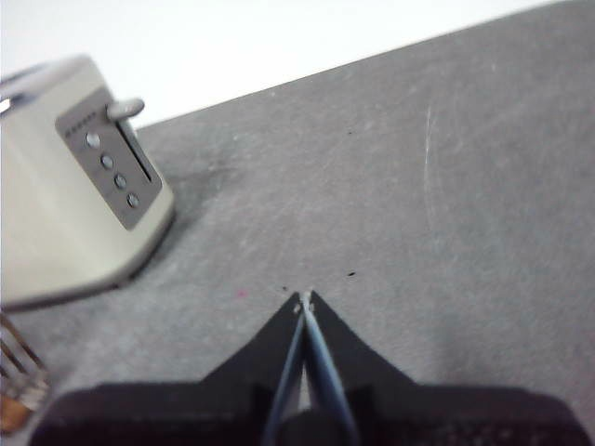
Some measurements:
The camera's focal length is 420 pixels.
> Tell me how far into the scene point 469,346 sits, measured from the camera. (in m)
0.231 m
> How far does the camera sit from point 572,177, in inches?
12.3 in
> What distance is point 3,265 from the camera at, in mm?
365 mm
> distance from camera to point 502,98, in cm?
44.4 cm
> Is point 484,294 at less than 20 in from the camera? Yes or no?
yes
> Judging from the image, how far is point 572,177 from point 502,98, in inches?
6.5 in
